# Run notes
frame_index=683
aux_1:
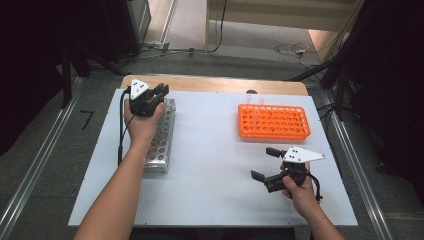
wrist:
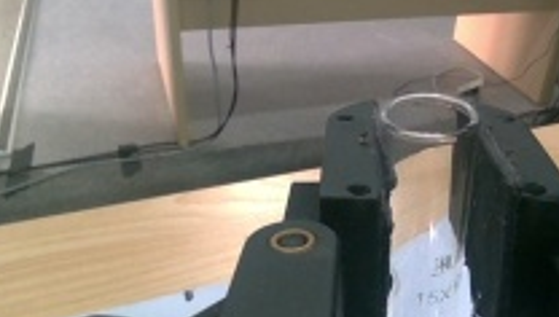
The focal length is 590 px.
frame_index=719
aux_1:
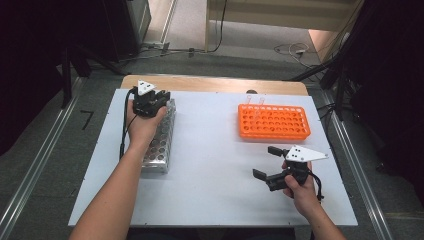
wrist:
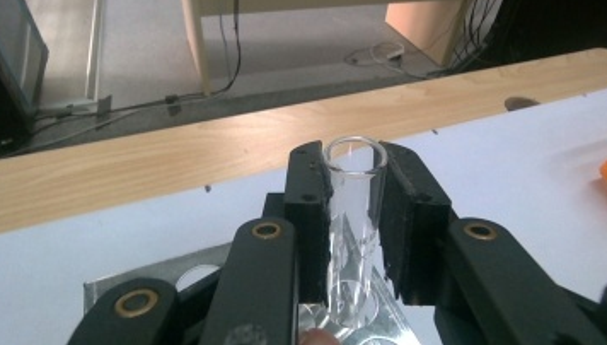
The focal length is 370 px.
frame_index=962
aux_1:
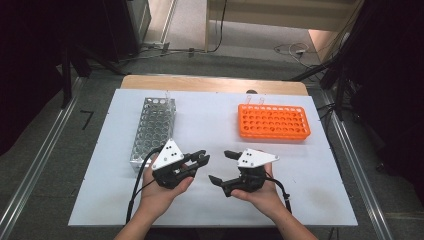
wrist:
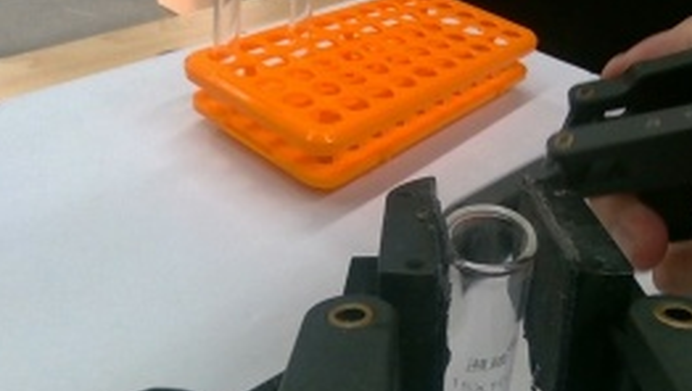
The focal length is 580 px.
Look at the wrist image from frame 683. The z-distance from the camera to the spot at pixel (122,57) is 2.10m.
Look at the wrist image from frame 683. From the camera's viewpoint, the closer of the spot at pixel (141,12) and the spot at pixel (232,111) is the spot at pixel (232,111).
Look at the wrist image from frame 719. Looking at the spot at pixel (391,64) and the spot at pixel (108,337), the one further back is the spot at pixel (391,64).
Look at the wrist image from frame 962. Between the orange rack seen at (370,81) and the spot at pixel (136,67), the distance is 0.20m.
